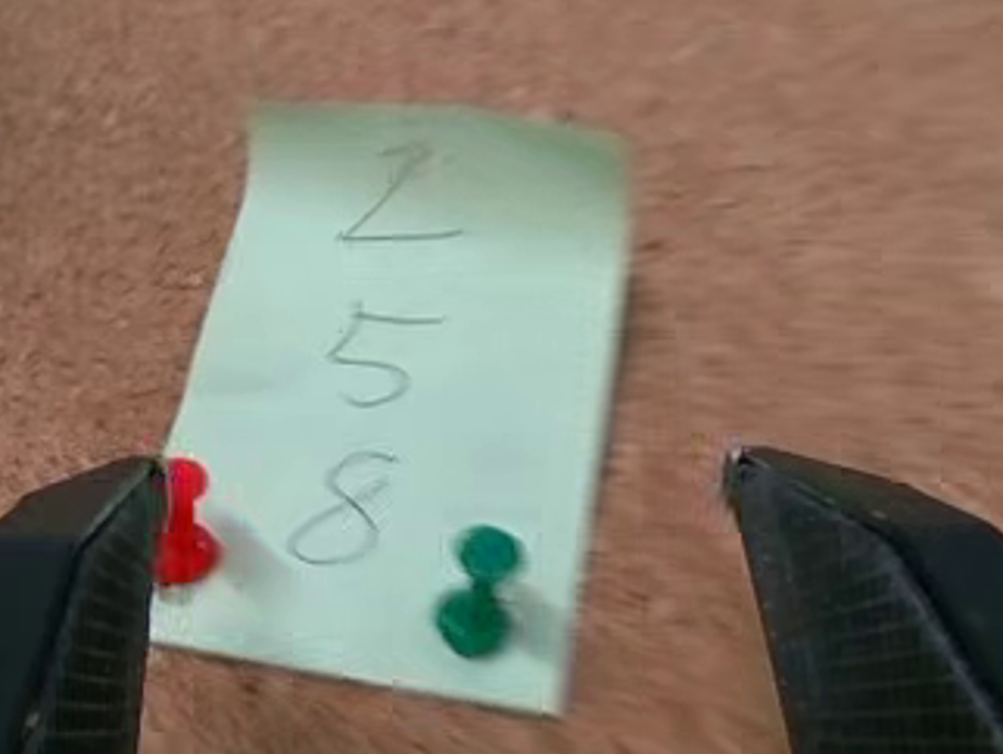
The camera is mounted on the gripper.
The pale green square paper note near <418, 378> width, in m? I'd estimate 0.052m.
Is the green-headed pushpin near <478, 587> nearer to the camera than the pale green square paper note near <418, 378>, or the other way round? Pretty sure it's the green-headed pushpin.
